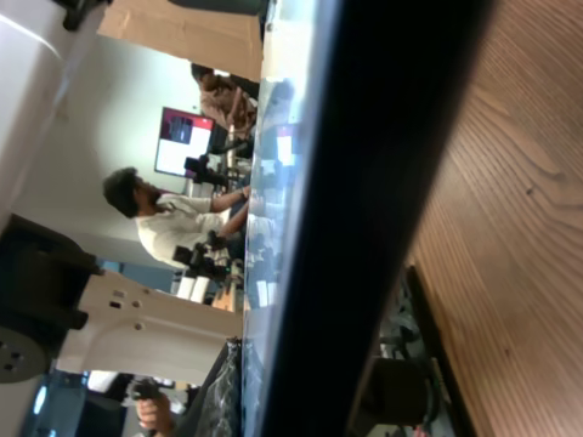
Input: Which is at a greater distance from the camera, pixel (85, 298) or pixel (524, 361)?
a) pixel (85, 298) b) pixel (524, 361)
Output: b)
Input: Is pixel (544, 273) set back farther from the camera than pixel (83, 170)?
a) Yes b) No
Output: b)
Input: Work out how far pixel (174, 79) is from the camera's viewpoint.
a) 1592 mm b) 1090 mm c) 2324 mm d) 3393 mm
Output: d)
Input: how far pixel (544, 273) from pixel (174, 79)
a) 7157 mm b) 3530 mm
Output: b)
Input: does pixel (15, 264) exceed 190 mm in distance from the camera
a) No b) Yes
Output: b)
